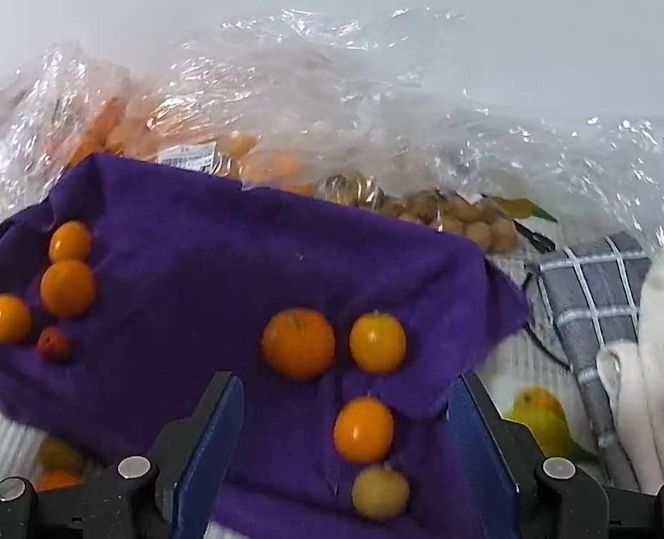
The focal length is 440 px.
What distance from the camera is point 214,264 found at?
30.3 centimetres

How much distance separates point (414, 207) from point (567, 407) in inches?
7.19

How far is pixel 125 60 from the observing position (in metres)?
0.397

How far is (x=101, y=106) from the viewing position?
0.344 meters

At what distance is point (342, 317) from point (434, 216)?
0.114 metres

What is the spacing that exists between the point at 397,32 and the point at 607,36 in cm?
18.9

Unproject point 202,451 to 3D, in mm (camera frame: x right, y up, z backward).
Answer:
(-26, -36, -80)

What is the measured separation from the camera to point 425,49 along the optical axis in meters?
0.273

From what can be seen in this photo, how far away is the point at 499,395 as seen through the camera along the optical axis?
25.2cm

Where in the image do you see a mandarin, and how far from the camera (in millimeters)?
[299,344], 235 millimeters

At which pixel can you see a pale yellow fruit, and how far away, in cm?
(381, 491), 18.6 cm

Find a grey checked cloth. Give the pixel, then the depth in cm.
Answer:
(595, 284), 26.8 cm

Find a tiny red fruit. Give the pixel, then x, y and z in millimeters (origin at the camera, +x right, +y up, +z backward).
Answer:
[53, 342], at (-170, -44, -227)

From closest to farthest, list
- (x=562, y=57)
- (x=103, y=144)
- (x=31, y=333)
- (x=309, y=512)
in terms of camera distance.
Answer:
(x=309, y=512), (x=31, y=333), (x=562, y=57), (x=103, y=144)

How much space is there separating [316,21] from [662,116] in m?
0.325

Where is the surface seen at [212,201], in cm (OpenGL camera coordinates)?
(-9.1, 5.1, -32.3)

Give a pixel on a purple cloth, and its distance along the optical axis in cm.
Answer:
[209, 269], 29.9 cm

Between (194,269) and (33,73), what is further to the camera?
(33,73)

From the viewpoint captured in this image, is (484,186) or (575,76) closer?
(484,186)

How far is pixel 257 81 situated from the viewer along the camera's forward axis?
33.9 centimetres

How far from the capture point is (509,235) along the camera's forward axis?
32.9cm

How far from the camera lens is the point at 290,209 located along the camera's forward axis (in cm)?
31.2
